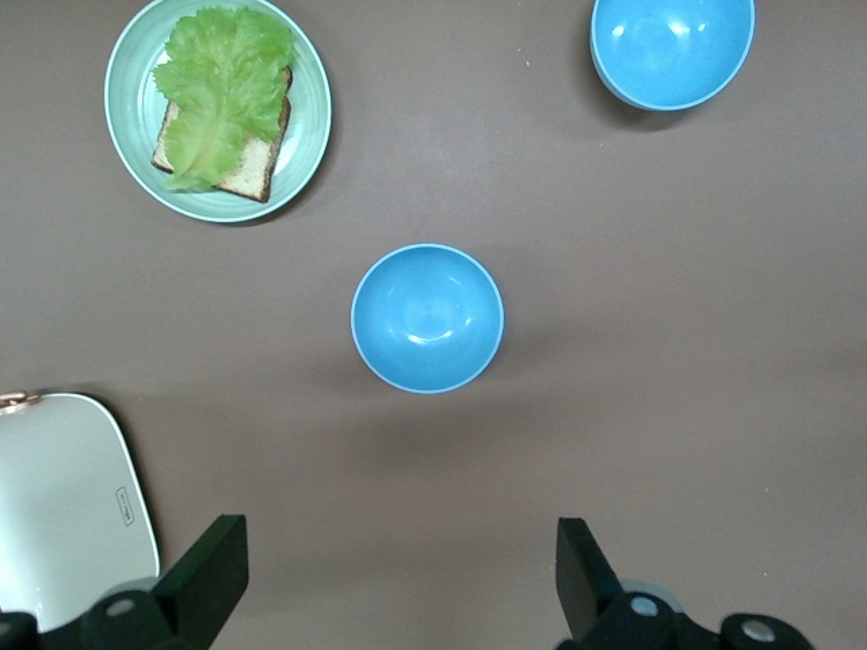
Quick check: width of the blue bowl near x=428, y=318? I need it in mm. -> 134
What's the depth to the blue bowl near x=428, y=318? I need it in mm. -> 499
